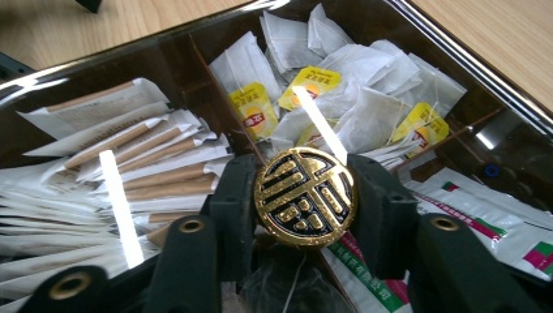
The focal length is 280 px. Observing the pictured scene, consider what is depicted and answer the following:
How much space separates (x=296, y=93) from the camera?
16.3cm

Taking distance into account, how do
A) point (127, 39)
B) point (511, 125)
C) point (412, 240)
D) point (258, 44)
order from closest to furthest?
point (412, 240), point (511, 125), point (258, 44), point (127, 39)

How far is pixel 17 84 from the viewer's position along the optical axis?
13.6cm

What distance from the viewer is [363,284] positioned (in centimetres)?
11.5

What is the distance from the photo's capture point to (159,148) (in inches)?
5.93

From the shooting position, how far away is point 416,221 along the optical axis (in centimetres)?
6.9

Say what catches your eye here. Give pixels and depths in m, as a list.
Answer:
- round gold-and-black knob (304,192): 0.083 m

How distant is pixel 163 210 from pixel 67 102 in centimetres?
8.3

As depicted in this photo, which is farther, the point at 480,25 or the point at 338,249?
the point at 480,25

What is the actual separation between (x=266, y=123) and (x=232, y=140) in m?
0.022

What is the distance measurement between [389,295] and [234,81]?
0.135 m

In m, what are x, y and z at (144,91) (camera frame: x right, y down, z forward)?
(-0.072, -0.035, 0.154)

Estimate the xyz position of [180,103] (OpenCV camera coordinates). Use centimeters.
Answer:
(-6.5, -3.6, 19.2)

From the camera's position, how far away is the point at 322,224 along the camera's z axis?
77 millimetres

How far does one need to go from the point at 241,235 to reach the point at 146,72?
0.136 m

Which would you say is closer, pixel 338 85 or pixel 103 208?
pixel 103 208

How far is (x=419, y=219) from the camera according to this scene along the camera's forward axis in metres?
0.068

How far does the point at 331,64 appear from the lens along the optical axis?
166 mm
